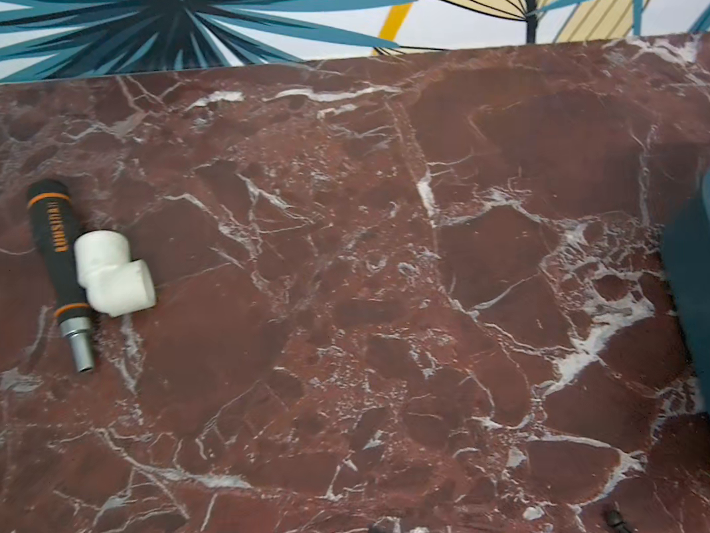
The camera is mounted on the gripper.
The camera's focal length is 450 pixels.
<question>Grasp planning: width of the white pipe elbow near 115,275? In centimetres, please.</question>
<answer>4.9 cm</answer>
